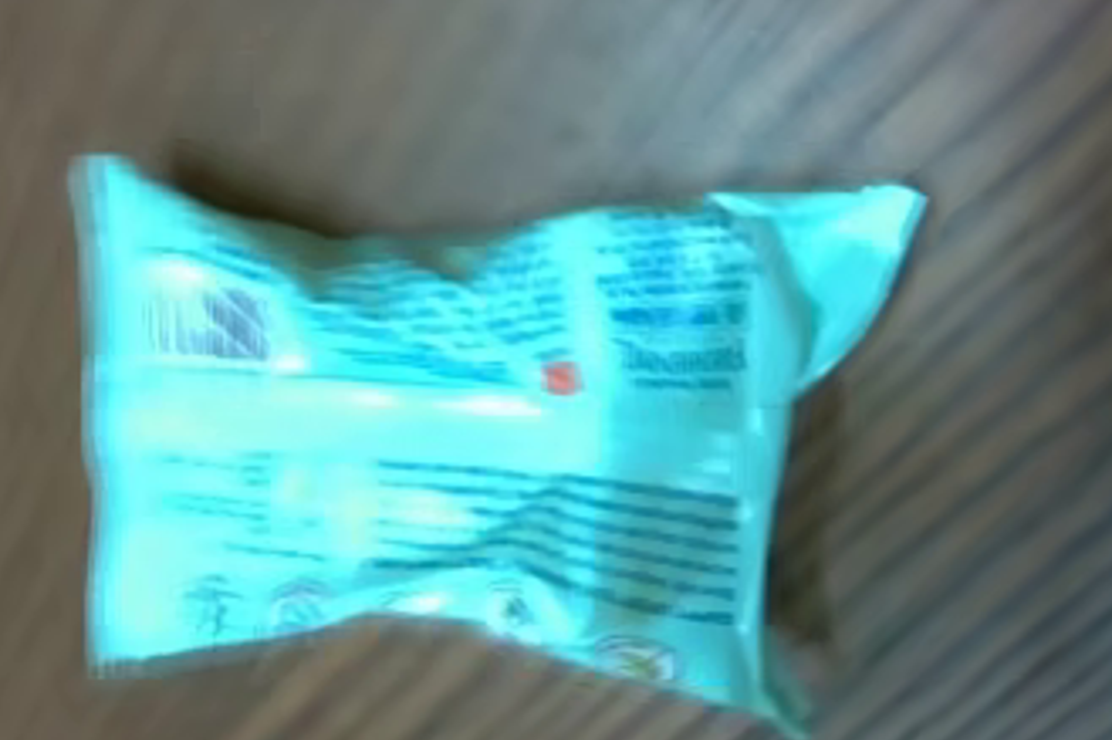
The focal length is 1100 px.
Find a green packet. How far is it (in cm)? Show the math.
Pixel: (430, 427)
Edges: (87, 432), (783, 455)
Size in pixels = sqrt((783 - 87)**2 + (455 - 432)**2) = 696 px
Physical size ~ 11.4 cm
Distance = focal length * physical size / size in pixels = 1100 * 11.4 / 696 = 18.0 cm
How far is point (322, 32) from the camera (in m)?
0.183
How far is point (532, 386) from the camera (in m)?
0.165
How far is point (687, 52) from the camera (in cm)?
16.2
